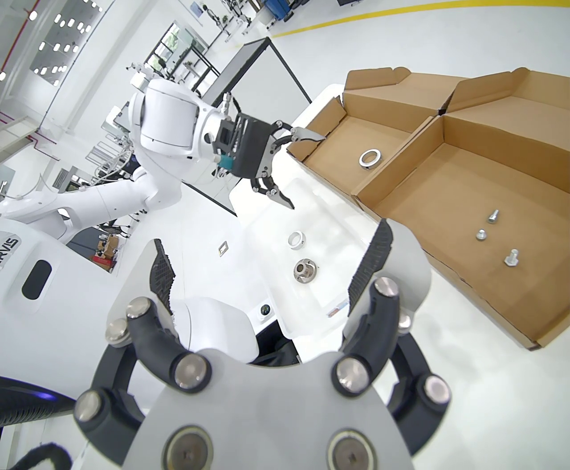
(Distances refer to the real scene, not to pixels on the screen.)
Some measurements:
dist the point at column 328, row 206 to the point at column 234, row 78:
0.733 metres
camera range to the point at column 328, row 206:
0.527 metres
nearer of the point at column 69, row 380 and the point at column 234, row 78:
the point at column 69, row 380
